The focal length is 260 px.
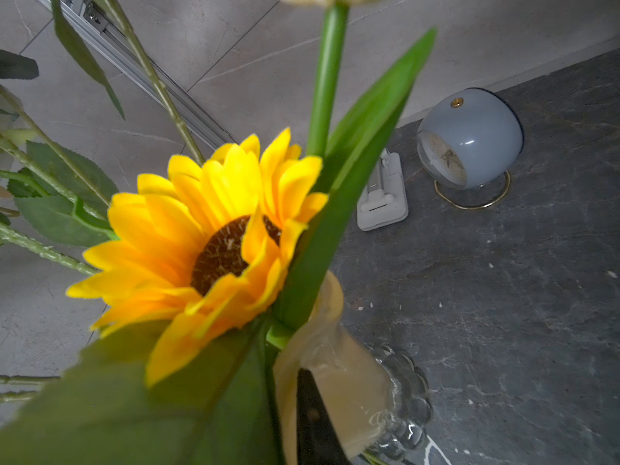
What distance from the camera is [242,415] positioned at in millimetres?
59

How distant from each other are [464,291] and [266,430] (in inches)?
10.48

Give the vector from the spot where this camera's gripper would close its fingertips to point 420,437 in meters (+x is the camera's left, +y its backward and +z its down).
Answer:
(-0.106, -0.148, 0.119)

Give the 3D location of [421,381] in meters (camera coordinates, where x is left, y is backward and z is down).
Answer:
(-0.104, -0.260, 0.133)

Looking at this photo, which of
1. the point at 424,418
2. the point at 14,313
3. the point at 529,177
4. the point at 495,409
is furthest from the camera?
the point at 14,313

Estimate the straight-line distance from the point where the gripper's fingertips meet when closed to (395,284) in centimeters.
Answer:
24.6

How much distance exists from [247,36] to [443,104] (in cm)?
29.4

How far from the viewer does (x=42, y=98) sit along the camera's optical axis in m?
0.349

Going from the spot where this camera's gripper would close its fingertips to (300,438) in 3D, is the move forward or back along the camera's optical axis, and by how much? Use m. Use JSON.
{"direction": "back", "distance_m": 0.027}

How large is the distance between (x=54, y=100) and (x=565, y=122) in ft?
2.155

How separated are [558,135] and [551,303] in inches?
6.38

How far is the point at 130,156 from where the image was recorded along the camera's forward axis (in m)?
0.436

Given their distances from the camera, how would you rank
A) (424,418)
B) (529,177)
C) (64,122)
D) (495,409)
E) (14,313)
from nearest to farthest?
(495,409), (424,418), (529,177), (14,313), (64,122)

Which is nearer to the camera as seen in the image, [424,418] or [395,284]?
[424,418]

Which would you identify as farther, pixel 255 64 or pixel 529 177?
pixel 255 64

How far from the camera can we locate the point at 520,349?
0.765ft

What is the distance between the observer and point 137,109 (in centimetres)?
44.9

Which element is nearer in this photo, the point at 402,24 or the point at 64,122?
the point at 402,24

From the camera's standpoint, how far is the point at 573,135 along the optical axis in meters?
0.281

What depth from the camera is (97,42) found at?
393mm

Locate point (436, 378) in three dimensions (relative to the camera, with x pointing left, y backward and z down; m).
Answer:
(-0.116, -0.255, 0.127)

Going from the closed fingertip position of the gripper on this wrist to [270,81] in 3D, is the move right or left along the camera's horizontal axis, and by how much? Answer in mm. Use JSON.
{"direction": "left", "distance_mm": 59}

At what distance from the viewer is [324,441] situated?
62mm

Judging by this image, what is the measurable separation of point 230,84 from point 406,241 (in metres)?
0.386

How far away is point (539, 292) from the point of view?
9.56 inches

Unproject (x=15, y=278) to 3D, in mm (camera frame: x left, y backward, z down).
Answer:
(404, -314, 59)

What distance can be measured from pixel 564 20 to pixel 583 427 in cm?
36.0
